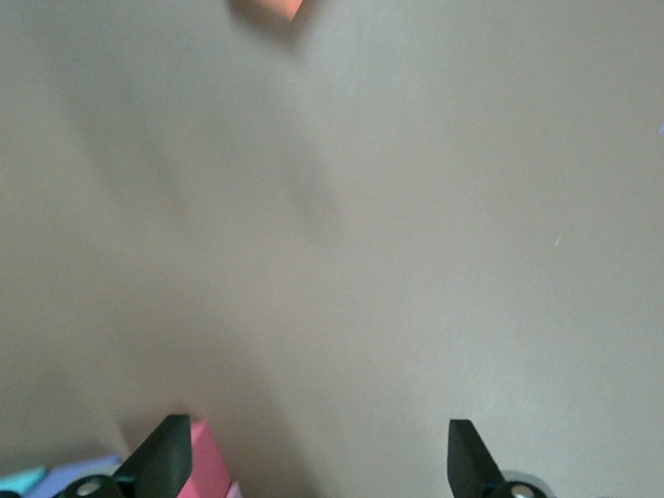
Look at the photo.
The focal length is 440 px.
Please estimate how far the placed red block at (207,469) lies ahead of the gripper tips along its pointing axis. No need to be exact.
7 in
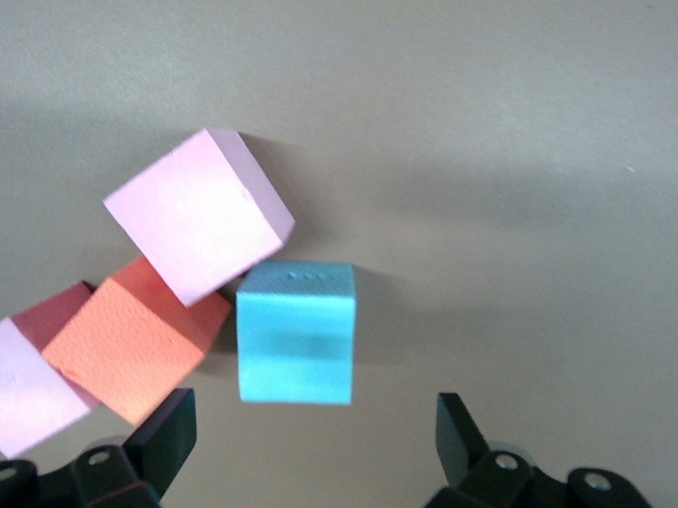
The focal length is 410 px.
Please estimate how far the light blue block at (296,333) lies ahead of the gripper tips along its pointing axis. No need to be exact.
2 in
